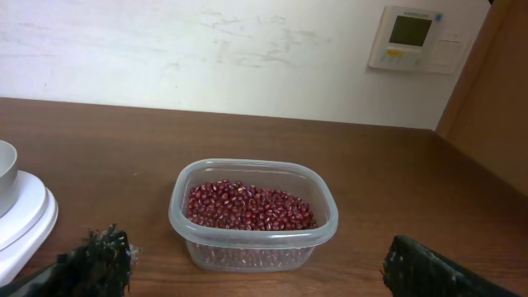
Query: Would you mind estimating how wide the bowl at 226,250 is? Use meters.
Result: The bowl at 226,250: about 0.155 m.
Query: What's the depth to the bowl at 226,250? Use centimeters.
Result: I'd estimate 24.0 cm.
